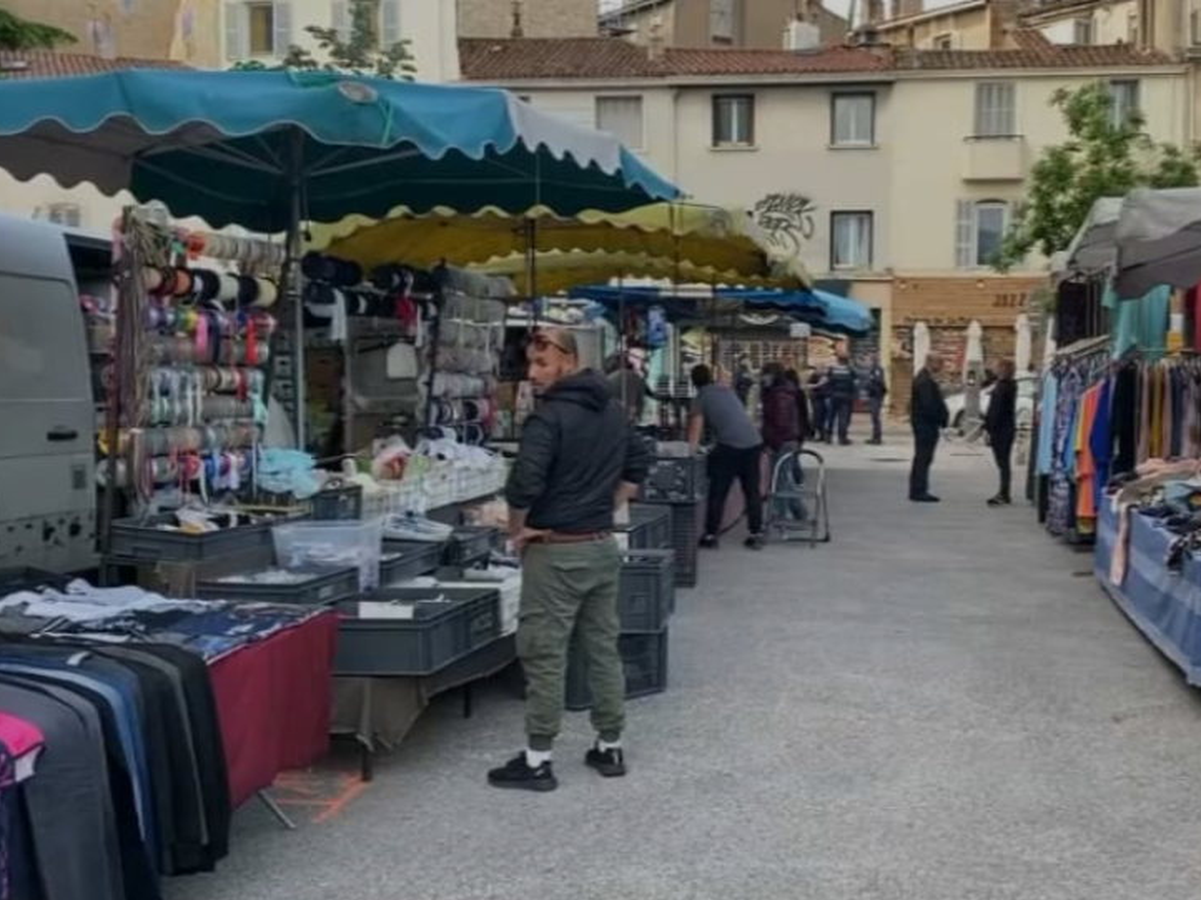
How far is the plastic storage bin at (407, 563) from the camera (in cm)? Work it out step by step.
Edge pixels: (379, 563), (441, 563)
Actual span ≈ 28.8 cm
Span in pixels = 441 − 379 = 62 px
Focal length ≈ 1500 px
Depth = focal length × actual span ÷ span in pixels = 1500 × 28.8 ÷ 62 = 696.8 cm
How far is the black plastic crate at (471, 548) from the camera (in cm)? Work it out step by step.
Edge pixels: (443, 549), (502, 548)
Actual span ≈ 29.3 cm
Span in pixels = √((502 − 443)² + (549 − 548)²) = 59 px
Depth = focal length × actual span ÷ span in pixels = 1500 × 29.3 ÷ 59 = 744.9 cm
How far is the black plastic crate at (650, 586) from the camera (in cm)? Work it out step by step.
Edge pixels: (646, 549), (646, 633)
Actual span ≈ 38.4 cm
Span in pixels = 633 − 549 = 84 px
Depth = focal length × actual span ÷ span in pixels = 1500 × 38.4 ÷ 84 = 685.7 cm
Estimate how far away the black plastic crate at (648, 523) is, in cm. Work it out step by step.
Edge pixels: (617, 526), (673, 526)
Actual span ≈ 33.0 cm
Span in pixels = 673 − 617 = 56 px
Depth = focal length × actual span ÷ span in pixels = 1500 × 33.0 ÷ 56 = 883.9 cm
